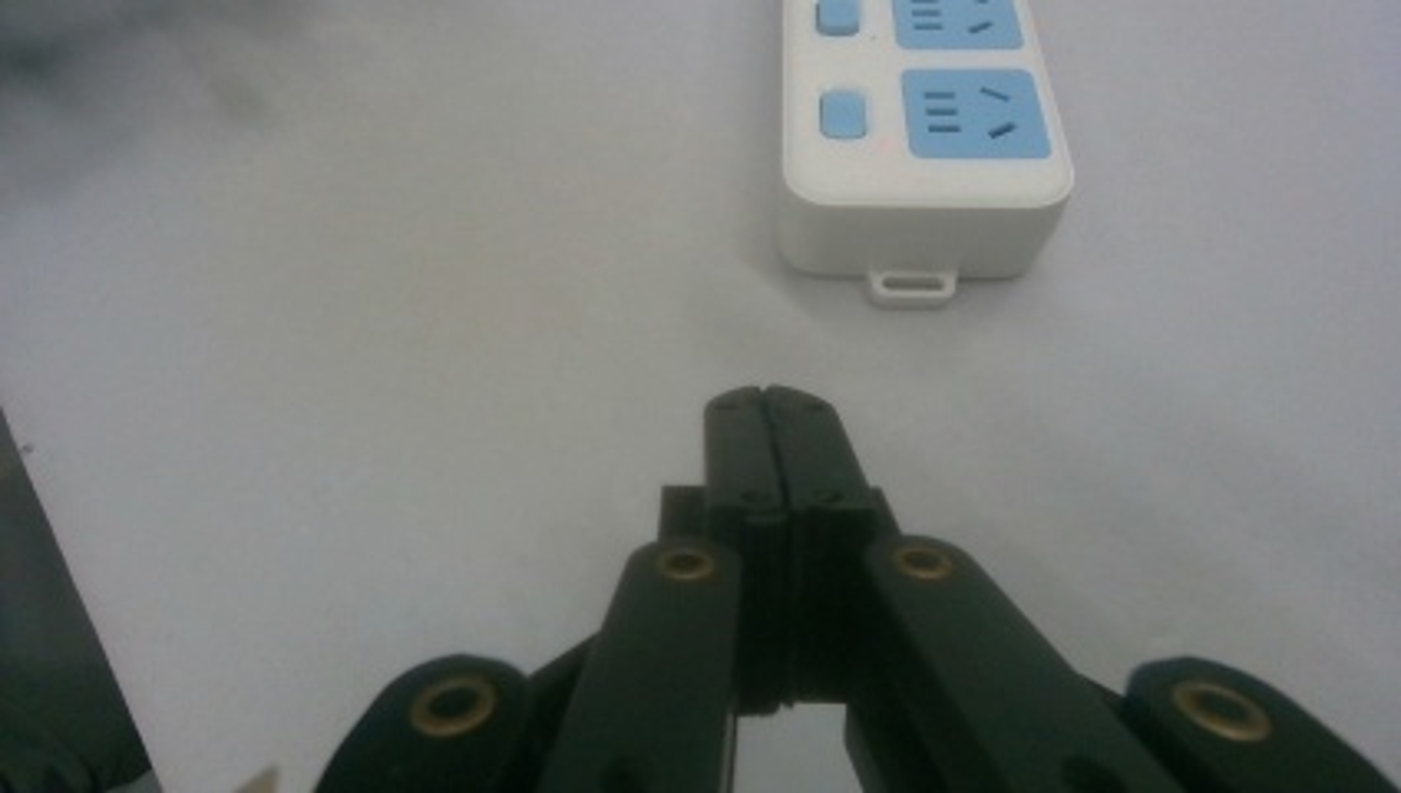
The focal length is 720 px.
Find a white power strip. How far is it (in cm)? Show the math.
Position in the image: (926, 156)
Endpoints: (784, 153), (1065, 153)
Size in pixels = 1065 - 784 = 281 px
Physical size: about 6.9 cm
Distance = focal length * physical size / size in pixels = 720 * 6.9 / 281 = 17.7 cm
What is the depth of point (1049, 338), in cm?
18.3
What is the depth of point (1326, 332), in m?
0.18
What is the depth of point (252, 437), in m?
0.18
